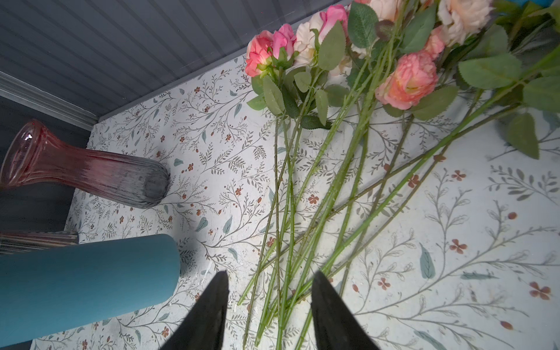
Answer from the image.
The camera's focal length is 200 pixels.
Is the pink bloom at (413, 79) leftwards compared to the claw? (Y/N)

N

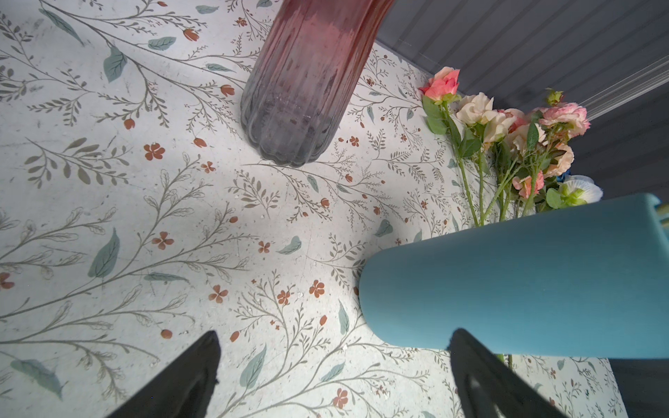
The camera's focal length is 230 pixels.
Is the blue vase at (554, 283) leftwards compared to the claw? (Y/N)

N

